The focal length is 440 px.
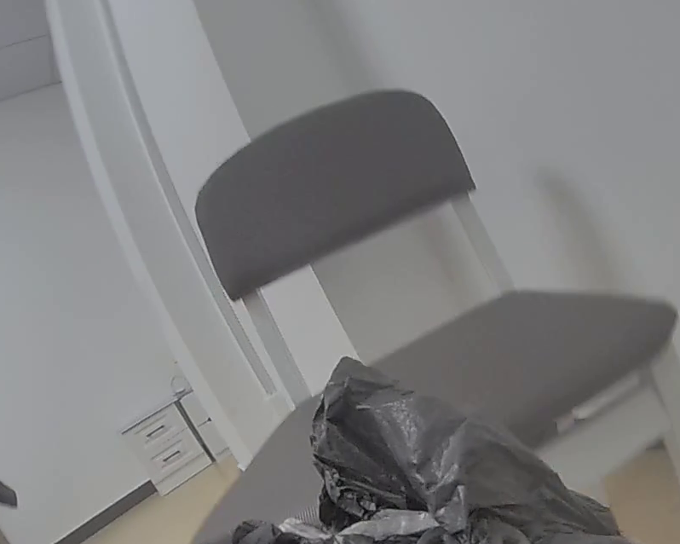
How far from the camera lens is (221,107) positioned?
869 mm

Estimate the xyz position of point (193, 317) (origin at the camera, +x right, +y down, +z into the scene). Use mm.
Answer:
(-479, 142, 1467)

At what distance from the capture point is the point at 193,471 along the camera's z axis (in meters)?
2.599

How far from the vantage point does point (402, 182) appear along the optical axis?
610mm

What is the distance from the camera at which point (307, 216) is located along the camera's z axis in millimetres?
626

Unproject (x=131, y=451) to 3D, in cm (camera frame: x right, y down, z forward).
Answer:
(-135.9, 108.1, 266.7)

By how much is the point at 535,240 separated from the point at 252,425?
1.120 meters

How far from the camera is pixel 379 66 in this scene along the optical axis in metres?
0.883

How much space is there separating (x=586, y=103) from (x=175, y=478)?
9.312 ft

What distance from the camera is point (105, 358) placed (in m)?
2.731

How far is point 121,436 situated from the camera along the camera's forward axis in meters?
2.662

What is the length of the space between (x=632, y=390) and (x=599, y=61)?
19.55 inches

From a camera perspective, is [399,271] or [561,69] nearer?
[561,69]

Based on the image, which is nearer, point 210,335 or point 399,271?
point 399,271

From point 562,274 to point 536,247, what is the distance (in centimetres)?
6.7

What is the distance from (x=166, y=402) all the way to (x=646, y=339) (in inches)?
111.18

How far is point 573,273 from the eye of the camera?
2.246 feet

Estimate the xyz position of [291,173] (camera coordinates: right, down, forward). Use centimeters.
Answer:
(-7.0, -13.8, 63.7)

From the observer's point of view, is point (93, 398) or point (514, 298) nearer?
point (514, 298)

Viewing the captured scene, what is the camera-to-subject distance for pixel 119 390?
107.21 inches

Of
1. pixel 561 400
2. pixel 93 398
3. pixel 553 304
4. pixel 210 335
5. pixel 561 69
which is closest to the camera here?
pixel 561 400

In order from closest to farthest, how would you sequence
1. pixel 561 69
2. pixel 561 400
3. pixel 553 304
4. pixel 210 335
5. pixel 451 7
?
1. pixel 561 400
2. pixel 553 304
3. pixel 561 69
4. pixel 451 7
5. pixel 210 335

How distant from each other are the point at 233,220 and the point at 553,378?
0.509 metres
